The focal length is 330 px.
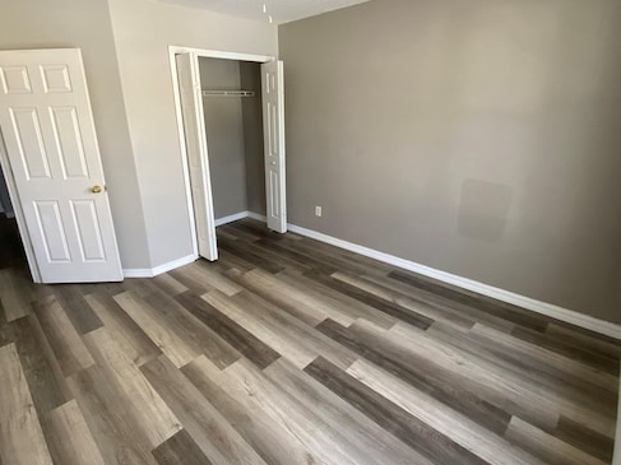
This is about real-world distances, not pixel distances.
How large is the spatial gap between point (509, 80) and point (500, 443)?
2.40 m

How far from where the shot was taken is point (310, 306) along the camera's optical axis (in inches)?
114

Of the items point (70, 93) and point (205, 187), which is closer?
point (70, 93)

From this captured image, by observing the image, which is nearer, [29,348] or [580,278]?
[29,348]

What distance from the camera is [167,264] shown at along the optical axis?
3.37 metres

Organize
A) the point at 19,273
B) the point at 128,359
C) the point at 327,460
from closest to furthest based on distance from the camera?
the point at 327,460 < the point at 128,359 < the point at 19,273

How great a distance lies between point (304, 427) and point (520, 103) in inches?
106

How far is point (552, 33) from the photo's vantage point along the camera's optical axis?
7.77 feet

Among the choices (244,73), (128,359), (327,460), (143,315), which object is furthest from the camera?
(244,73)

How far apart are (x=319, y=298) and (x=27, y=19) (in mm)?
3382

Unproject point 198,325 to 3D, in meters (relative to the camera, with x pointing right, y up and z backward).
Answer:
(-0.92, -0.74, -2.58)

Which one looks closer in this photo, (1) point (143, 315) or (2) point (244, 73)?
(1) point (143, 315)

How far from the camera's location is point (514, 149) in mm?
2687

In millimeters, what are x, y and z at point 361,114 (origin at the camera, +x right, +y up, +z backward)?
(499, 1236, -3397)

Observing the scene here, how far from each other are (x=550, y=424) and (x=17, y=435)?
2879mm

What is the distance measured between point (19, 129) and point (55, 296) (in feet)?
4.95

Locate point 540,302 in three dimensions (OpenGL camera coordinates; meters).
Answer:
(1.83, -0.55, -2.92)

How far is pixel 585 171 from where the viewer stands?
2.49m

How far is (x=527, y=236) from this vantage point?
2.82 metres

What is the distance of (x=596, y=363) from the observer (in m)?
2.44

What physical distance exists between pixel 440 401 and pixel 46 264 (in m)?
3.48

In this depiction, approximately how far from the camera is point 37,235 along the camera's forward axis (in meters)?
2.82

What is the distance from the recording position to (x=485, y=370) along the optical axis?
2.33 metres
